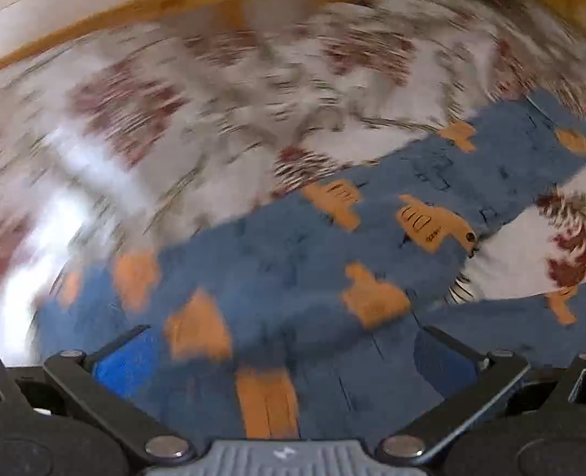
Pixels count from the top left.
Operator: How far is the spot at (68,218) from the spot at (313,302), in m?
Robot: ~0.262 metres.
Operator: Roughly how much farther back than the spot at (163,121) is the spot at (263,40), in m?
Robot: ~0.176 metres.
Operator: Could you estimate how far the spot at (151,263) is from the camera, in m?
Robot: ~0.368 metres.
